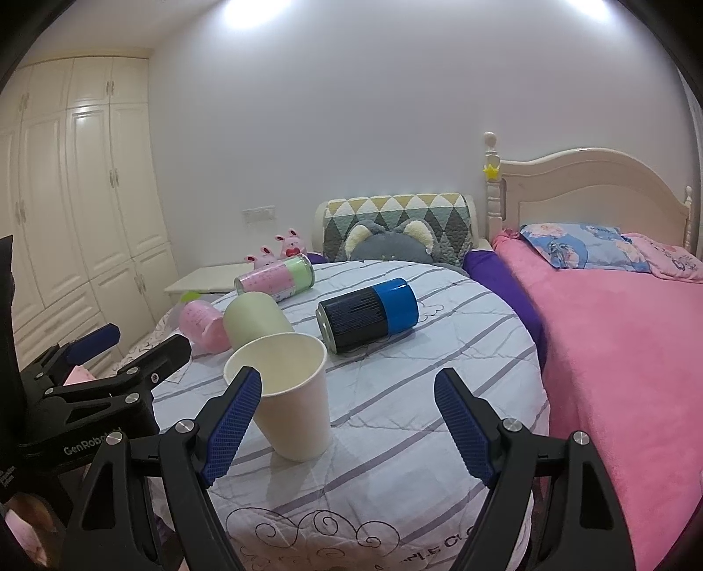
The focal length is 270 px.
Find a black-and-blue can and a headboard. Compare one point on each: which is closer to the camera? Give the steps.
Black-and-blue can: pixel (357, 318), depth ≈ 29.8 cm
Headboard: pixel (538, 183), depth ≈ 95.0 cm
Depths: 29.8 < 95.0
Closer to the camera: black-and-blue can
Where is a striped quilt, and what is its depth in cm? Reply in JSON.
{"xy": [391, 496], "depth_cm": 14.9}
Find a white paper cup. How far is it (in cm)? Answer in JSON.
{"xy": [291, 415], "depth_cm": 15.6}
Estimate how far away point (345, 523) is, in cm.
13.6
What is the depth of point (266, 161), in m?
1.324
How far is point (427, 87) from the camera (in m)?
0.926
